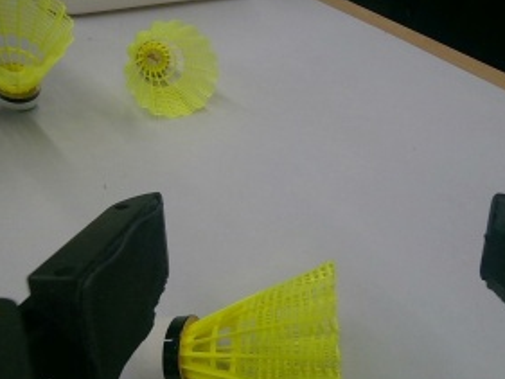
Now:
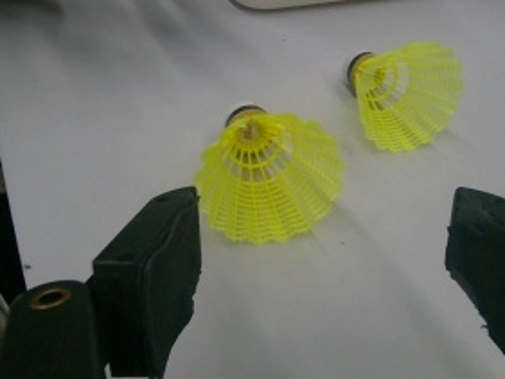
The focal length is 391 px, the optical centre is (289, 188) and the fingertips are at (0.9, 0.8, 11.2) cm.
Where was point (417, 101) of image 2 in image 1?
[191, 75]
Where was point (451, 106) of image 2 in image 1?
[214, 75]
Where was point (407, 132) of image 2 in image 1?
[185, 101]
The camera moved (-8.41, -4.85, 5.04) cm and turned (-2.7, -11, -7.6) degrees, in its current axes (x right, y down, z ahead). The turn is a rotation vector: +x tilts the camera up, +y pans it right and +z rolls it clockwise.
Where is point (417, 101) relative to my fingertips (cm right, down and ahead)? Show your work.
In image 1: (191, 75)
Lens distortion: small
With the camera's turn undone = (191, 75) rotated by (2.7, 11, 7.6) degrees = (284, 51)
Parallax in x = 284 - 417 = -133 px
Pixels from centre = 284 - 289 = -5 px
Depth = (focal length × move right - pixels from centre × move ahead) / parallax = (391 × (-8.41) - (-5) × 5.04) / (-133) = (-3288.31 - (-25.2)) / (-133) = -3263.11 / (-133) = 24.5 cm
Right of the camera = (x - centre x) × depth / focal length = (417 - 289) × 24.5 / 391 = 8.0 cm
Down from the camera = (y - centre y) × depth / focal length = (101 - 188) × 24.5 / 391 = -5.5 cm
Offset = (right, down, depth) - fingertips = (8.0, -5.5, 24.5) - (0.9, 0.8, 11.2) = (7.1, -6.3, 13.3) cm
Between the fingers? no
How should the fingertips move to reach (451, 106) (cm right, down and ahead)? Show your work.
In image 1: (214, 75)
Lens distortion: small
With the camera's turn undone = (214, 75) rotated by (2.7, 11, 7.6) degrees = (306, 53)
Parallax in x = 306 - 451 = -145 px
Pixels from centre = 306 - 289 = 17 px
Depth = (focal length × move right - pixels from centre × move ahead) / parallax = (391 × (-8.41) - 17 × 5.04) / (-145) = (-3288.31 - 85.68) / (-145) = -3373.99 / (-145) = 23.3 cm
Right of the camera = (x - centre x) × depth / focal length = (451 - 289) × 23.3 / 391 = 9.7 cm
Down from the camera = (y - centre y) × depth / focal length = (106 - 188) × 23.3 / 391 = -4.9 cm
Offset = (right, down, depth) - fingertips = (9.7, -4.9, 23.3) - (0.9, 0.8, 11.2) = (8.8, -5.7, 12.1) cm
Between the fingers? no
